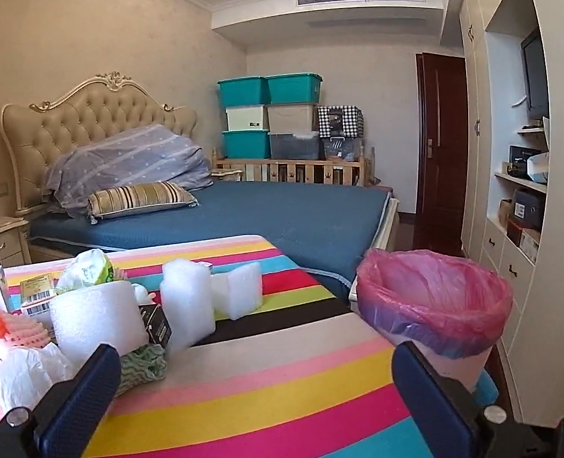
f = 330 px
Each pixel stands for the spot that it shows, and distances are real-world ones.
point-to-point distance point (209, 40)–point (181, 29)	0.53 m.
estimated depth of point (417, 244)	3.11 m.
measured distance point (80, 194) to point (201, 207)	0.72 m.
